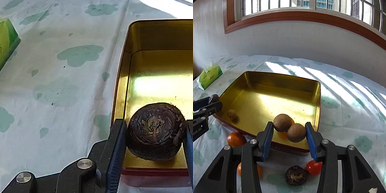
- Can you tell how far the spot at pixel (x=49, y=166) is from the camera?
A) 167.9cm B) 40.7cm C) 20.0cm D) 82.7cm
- C) 20.0cm
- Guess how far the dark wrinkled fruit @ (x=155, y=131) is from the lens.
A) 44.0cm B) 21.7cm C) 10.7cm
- C) 10.7cm
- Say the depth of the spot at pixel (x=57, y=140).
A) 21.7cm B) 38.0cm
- A) 21.7cm
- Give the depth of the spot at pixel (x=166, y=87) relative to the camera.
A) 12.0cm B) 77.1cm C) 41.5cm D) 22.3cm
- D) 22.3cm
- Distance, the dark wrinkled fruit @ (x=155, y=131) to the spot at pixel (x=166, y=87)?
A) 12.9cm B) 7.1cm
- A) 12.9cm
